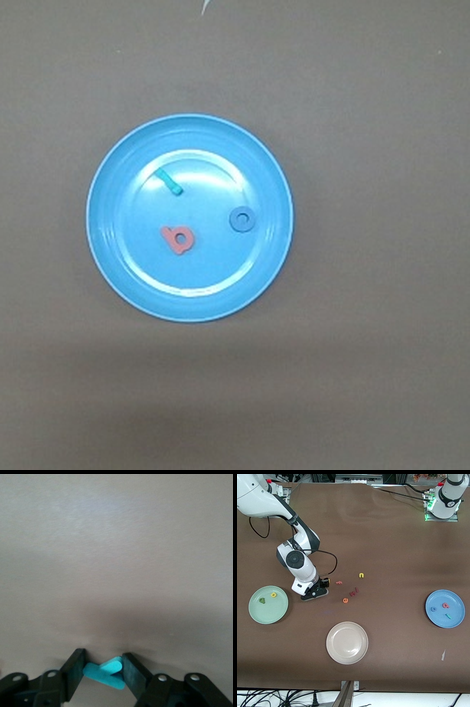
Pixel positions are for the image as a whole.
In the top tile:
(1) Checking: how far is the blue plate at column 140, row 248 from my camera right now (mm)? Number only.
Solution: 554
(2) Is the blue plate at column 140, row 248 more than 270 mm in width? Yes or no?
Solution: No
